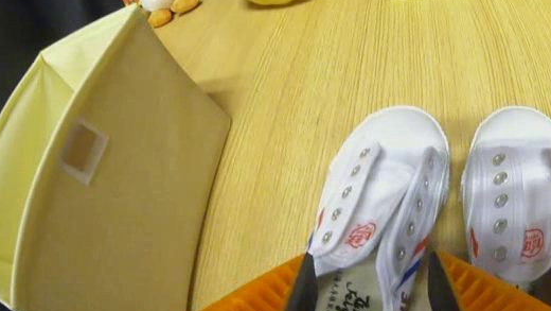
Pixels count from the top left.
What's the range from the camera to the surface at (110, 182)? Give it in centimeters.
22.5

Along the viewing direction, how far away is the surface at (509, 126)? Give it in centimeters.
20.1

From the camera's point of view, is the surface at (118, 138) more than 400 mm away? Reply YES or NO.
NO

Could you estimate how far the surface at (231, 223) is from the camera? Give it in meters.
0.310

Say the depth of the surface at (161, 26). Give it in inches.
22.6

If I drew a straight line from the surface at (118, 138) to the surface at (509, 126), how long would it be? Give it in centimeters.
27.6

